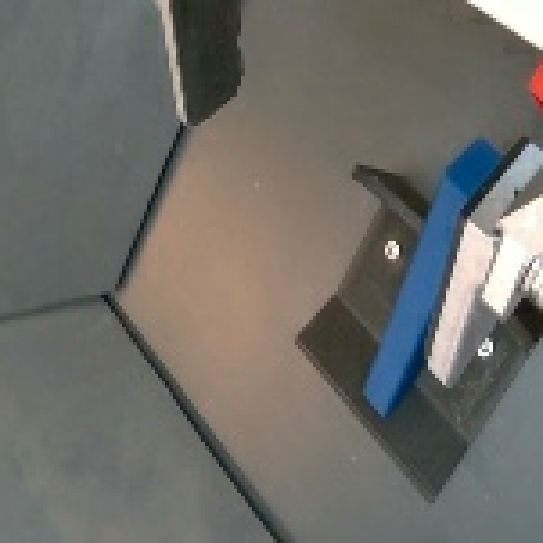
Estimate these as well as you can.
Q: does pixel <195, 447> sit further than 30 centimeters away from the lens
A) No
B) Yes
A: B)
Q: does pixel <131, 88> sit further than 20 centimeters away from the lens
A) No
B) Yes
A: B)
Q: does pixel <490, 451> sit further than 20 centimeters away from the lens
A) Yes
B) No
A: A)
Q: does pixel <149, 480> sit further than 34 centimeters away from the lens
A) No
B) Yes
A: B)
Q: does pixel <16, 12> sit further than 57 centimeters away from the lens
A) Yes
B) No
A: B)
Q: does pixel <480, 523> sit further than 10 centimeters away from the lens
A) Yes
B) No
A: A)
